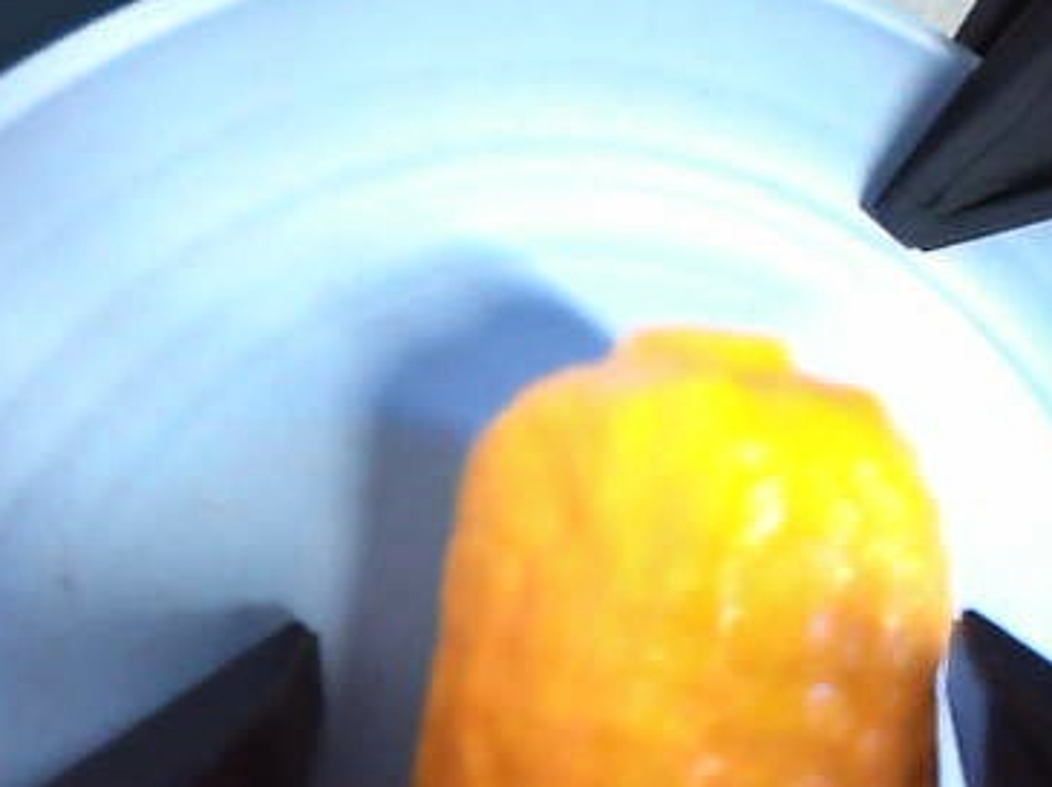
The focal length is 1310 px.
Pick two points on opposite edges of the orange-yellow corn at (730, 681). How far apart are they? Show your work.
Physical size: about 4.2 cm
Edges: (432, 676), (931, 685)
Apparent size = sqrt((931 - 432)^2 + (685 - 676)^2) = 499 px
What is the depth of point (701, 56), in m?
0.138
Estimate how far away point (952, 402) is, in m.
0.160
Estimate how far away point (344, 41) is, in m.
0.120
